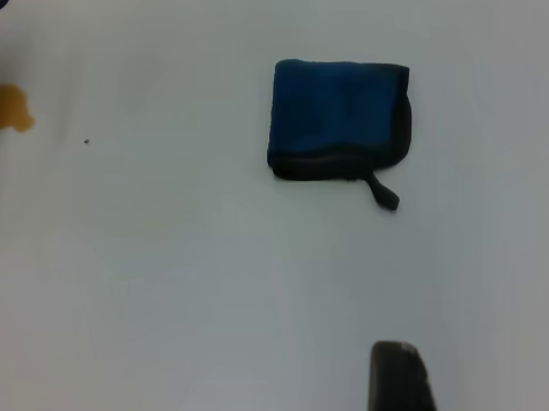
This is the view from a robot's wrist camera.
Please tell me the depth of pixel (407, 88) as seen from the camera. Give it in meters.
It's about 0.593 m away.

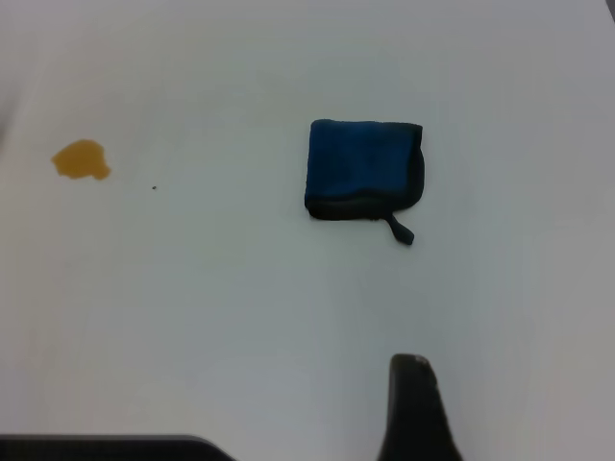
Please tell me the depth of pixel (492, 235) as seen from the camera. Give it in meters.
It's about 0.543 m away.

